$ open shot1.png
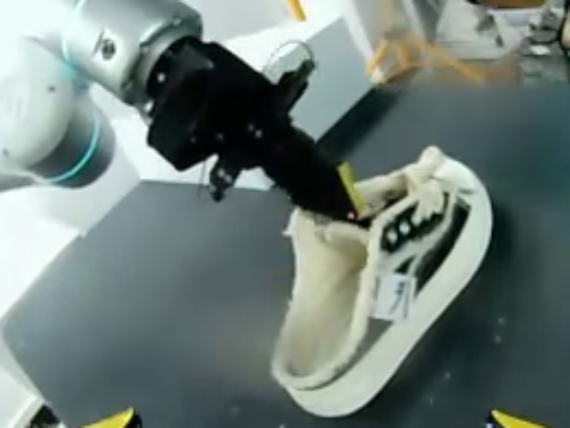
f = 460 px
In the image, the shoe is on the right.
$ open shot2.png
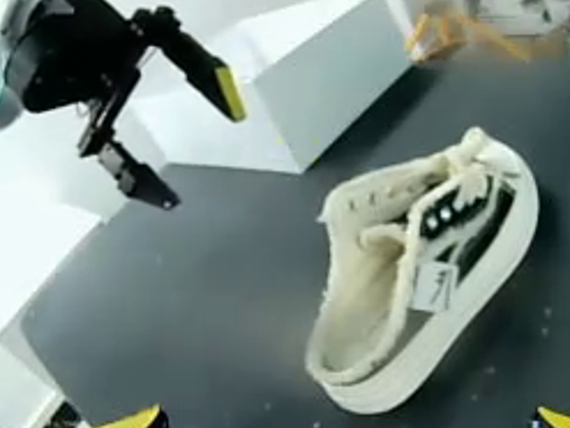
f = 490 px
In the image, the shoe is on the right.
